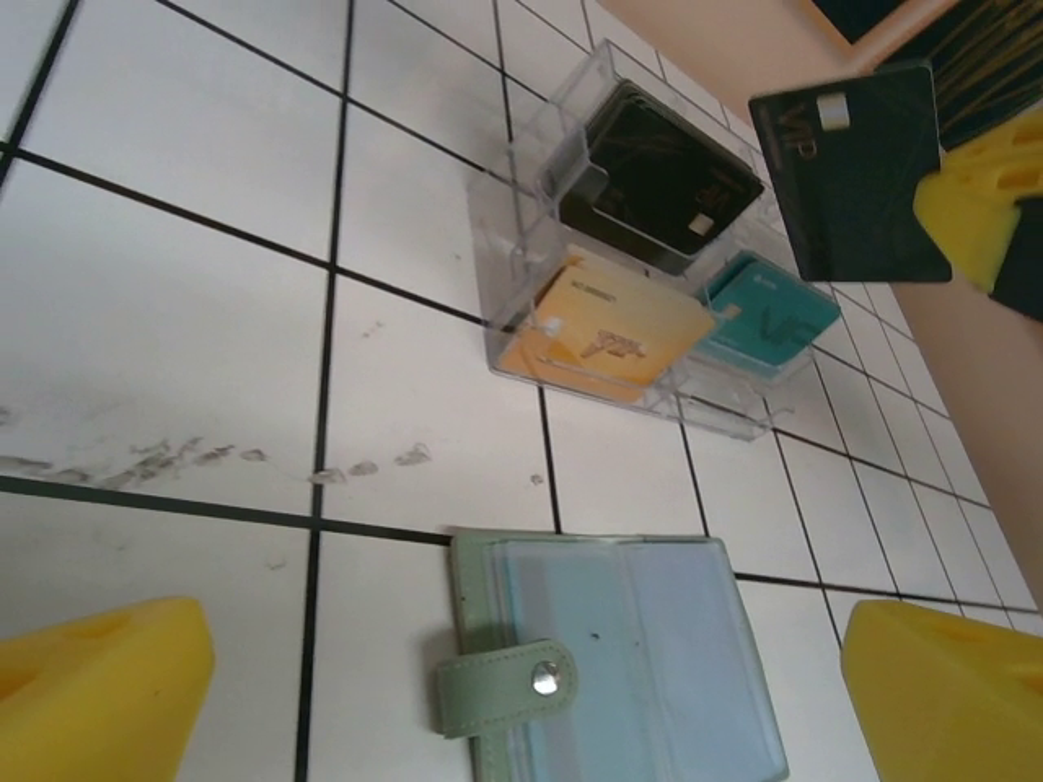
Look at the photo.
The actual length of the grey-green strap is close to 0.042 meters.
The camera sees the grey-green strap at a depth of 0.187 meters.
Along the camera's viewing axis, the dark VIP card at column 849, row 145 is 0.208 meters out.
